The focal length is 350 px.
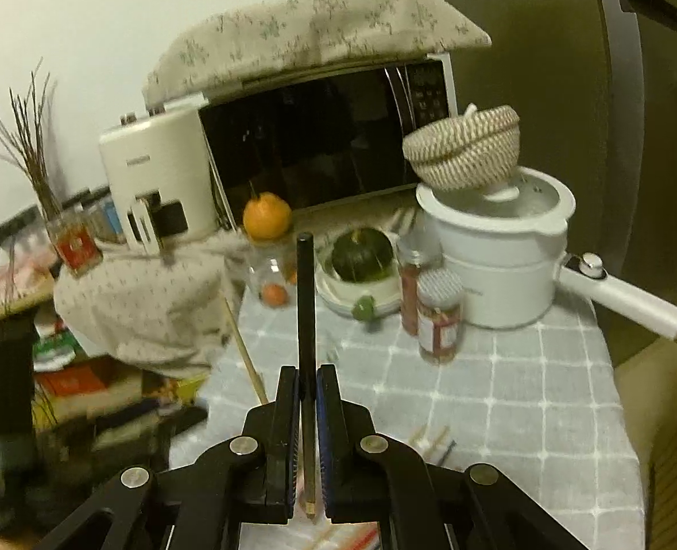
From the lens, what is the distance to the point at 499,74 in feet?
2.119

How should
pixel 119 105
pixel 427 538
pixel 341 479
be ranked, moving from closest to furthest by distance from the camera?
pixel 427 538 < pixel 341 479 < pixel 119 105

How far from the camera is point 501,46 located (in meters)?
0.591

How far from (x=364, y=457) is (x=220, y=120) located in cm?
59.1

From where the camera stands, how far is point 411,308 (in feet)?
1.573

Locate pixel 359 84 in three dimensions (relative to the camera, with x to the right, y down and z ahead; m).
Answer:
(0.042, -0.330, 0.548)

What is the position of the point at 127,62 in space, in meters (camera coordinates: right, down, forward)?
(-0.540, -0.573, 0.686)

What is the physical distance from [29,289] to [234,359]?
0.702 meters

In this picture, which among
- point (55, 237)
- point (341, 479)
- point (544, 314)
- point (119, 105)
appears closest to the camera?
point (341, 479)

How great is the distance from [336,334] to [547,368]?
0.320 metres

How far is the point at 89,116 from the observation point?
73.0cm

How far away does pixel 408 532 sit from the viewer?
50 mm

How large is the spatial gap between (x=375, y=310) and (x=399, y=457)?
0.420m

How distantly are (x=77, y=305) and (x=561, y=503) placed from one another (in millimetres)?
950

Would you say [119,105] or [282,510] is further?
[119,105]

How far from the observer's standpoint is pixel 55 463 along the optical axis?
123 mm

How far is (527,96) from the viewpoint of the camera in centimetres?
58.4

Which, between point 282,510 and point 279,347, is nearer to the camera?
point 282,510

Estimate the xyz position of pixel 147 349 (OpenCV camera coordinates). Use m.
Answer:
(-0.446, 0.174, 0.729)

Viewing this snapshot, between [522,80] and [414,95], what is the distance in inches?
10.10

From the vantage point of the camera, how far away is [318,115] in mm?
566

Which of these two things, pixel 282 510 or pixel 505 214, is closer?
pixel 282 510

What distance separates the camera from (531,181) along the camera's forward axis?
47.1 cm
